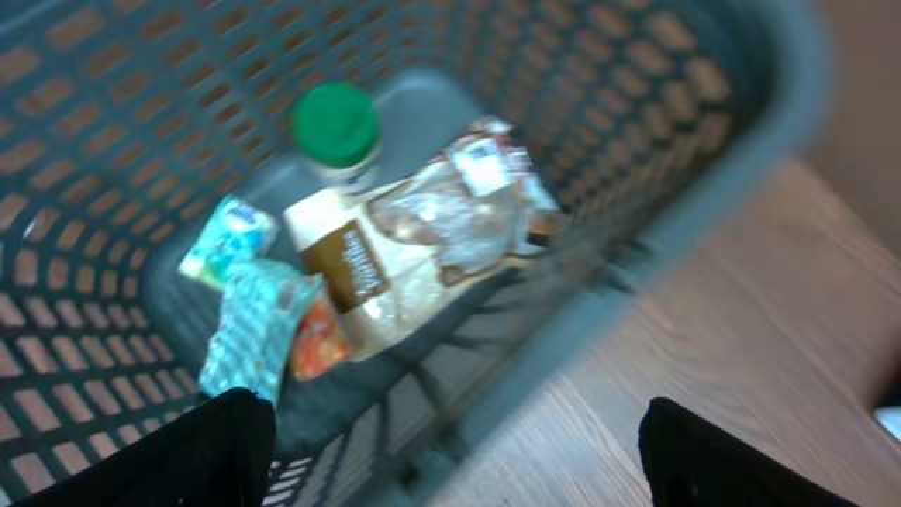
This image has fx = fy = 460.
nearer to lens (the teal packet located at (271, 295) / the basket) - The basket.
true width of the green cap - 65 mm.
